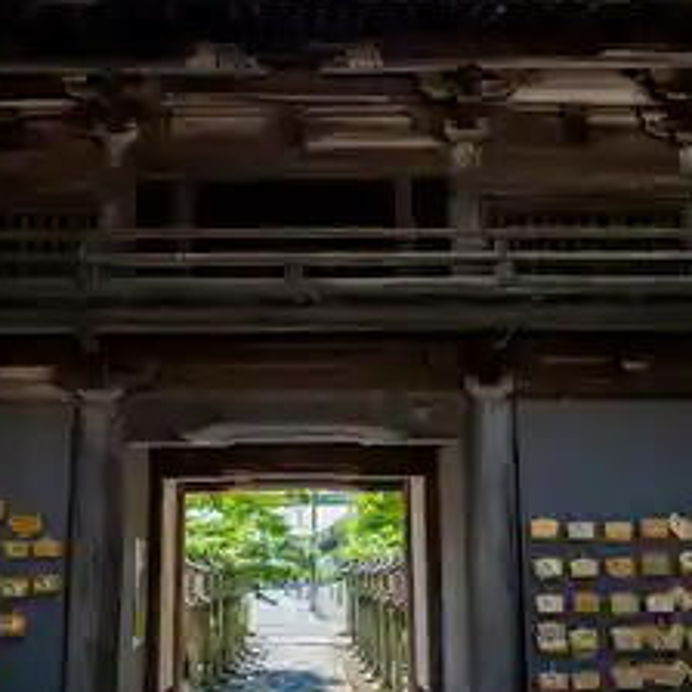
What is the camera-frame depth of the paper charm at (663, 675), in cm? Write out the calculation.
Edge pixels: (642, 677), (687, 671)
Real span across the view ≈ 33.4 cm
Span in the image = √((687 − 642)² + (677 − 671)²) = 45 px
Focal length ≈ 1040 px
Depth = focal length × real span / span in the image = 1040 × 33.4 / 45 = 771.9 cm
